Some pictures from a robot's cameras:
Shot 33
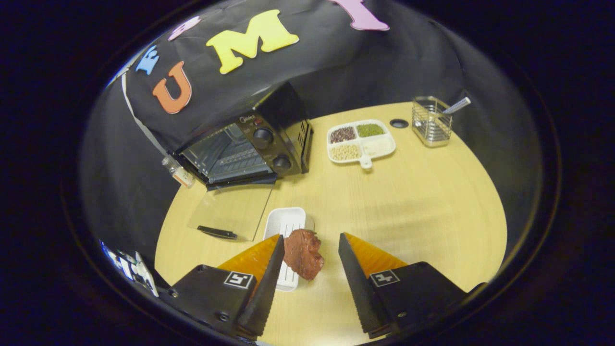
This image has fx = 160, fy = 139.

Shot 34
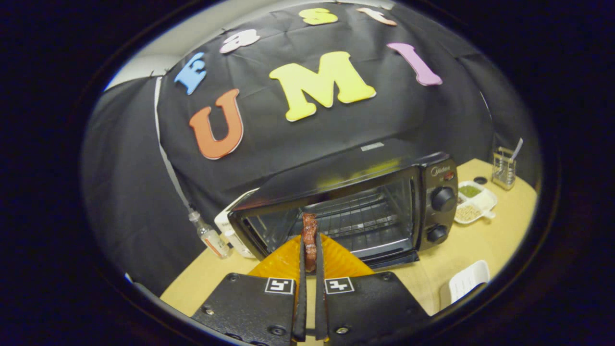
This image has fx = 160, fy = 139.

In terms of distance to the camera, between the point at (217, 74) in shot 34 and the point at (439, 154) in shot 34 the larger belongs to the point at (217, 74) in shot 34.
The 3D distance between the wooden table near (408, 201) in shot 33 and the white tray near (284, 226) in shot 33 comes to 22.1 cm.
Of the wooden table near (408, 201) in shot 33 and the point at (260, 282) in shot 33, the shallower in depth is the point at (260, 282) in shot 33.
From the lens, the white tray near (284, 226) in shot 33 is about 25.5 cm away.
